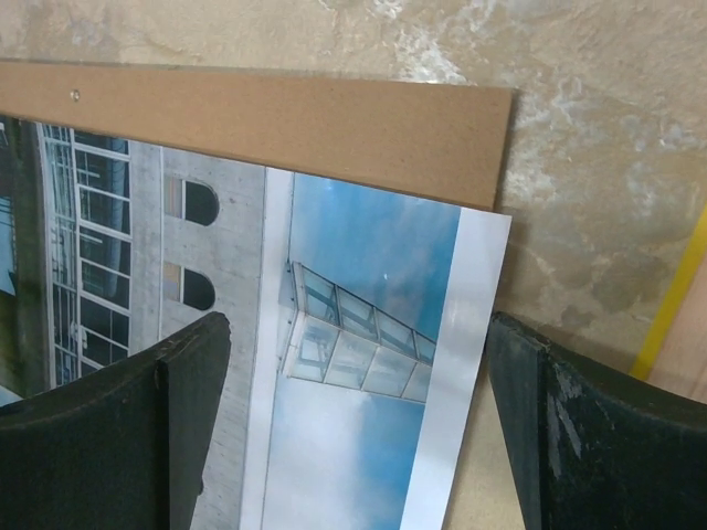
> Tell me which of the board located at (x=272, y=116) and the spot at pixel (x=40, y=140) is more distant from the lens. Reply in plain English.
Looks like the spot at pixel (x=40, y=140).
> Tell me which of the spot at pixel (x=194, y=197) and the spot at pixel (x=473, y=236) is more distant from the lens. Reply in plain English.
Looks like the spot at pixel (x=194, y=197).
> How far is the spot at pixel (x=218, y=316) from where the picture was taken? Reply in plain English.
Looks like 14.4cm.
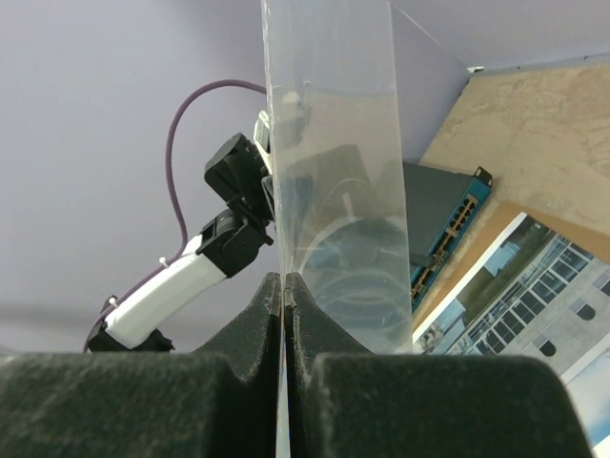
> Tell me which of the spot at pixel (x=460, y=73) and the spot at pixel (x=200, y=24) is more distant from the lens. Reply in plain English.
Looks like the spot at pixel (x=460, y=73).
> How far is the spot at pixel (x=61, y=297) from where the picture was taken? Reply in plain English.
Looks like 83.9cm.
